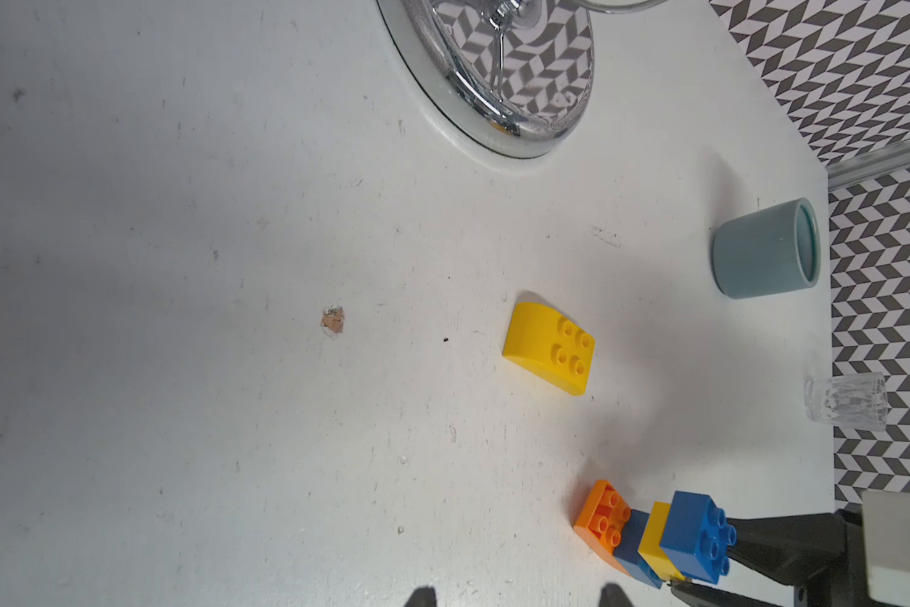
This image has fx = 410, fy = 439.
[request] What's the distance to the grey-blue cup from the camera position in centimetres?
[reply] Around 38.2 cm.
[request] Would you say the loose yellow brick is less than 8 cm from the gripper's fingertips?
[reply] No
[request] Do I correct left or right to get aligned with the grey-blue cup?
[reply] Easy: right.
